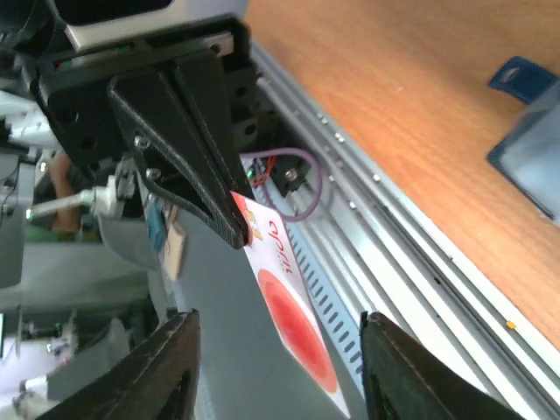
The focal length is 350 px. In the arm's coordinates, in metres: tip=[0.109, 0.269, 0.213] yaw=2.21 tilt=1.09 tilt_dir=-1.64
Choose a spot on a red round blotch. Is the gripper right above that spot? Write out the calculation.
Red round blotch: pixel (296, 330)
Spot straight below the gripper: (555, 293)
Offset right in the image ≈ -0.023 m
Offset up in the image ≈ -0.006 m
Image right, in the arm's axes = (cos(yaw), sin(yaw)) = (cos(2.21), sin(2.21)) = (-0.597, 0.803)
Image up, in the arm's axes = (-sin(yaw), cos(yaw)) = (-0.803, -0.597)
Move = offset right * image right + offset up * image up = -0.023 * (-0.597, 0.803) + (-0.006) * (-0.803, -0.597) = (0.019, -0.015) m
Goal = tip + move = (0.109, 0.269) + (0.019, -0.015) = (0.128, 0.254) m
Distance to move = sqrt(0.019^2 + (-0.015)^2) = 0.024 m
Lined up (within 0.02 m)? 0.024 >= 0.02, so no
